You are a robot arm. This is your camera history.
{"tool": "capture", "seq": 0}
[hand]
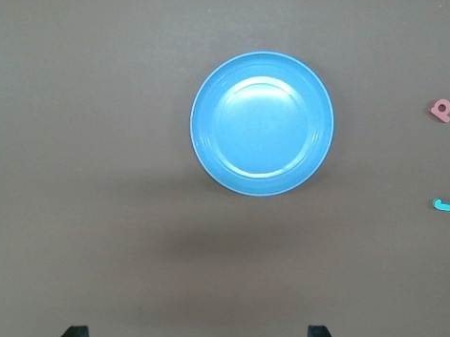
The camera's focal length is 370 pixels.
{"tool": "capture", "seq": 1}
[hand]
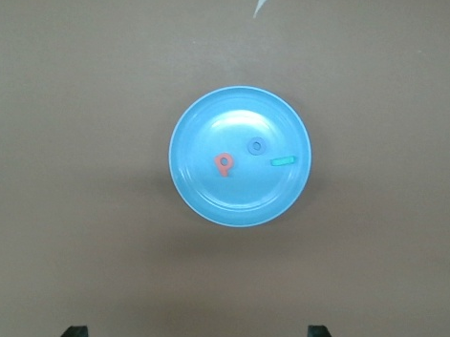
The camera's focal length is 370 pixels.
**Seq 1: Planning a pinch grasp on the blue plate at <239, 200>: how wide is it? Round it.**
I'd put it at 20 cm.

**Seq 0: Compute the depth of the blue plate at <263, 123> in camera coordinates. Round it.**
Estimated at 53 cm.

